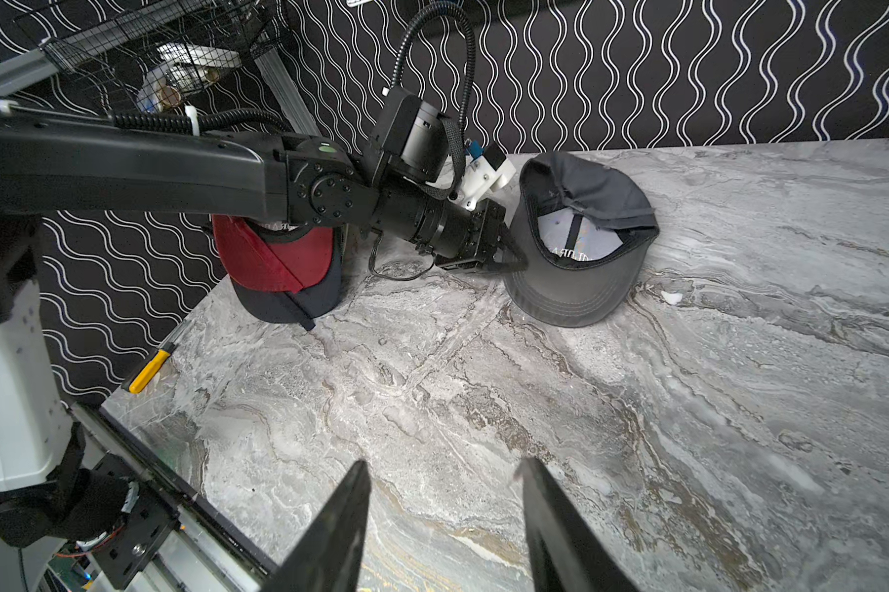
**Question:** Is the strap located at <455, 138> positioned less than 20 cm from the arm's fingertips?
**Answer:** no

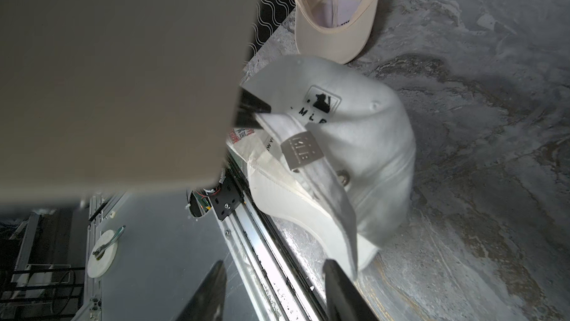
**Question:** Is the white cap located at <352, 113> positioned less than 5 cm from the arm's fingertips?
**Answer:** no

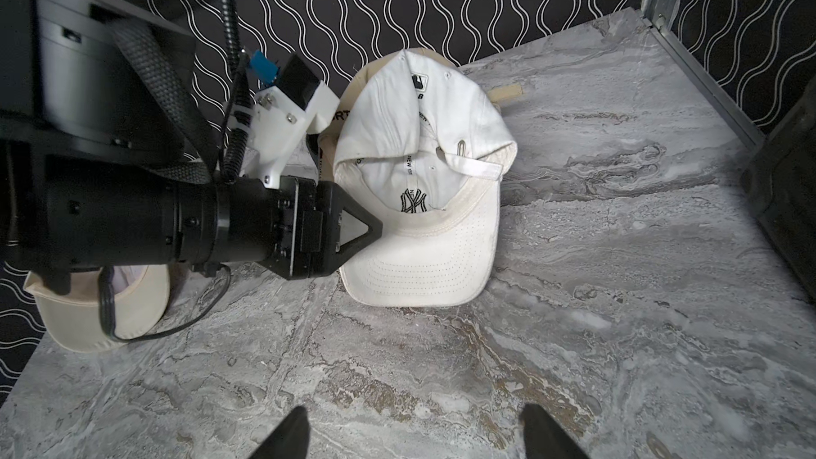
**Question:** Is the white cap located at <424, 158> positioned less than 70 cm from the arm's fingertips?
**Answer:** yes

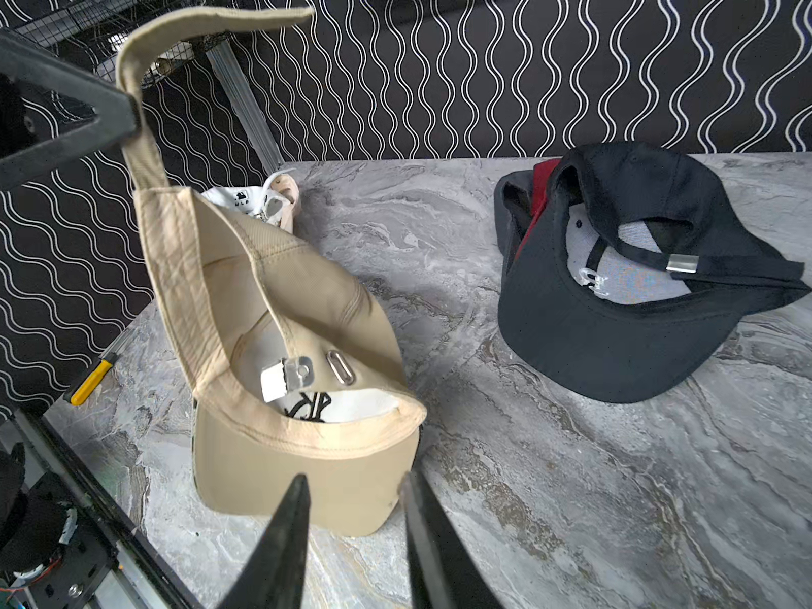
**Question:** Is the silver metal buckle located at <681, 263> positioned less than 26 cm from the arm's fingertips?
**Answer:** no

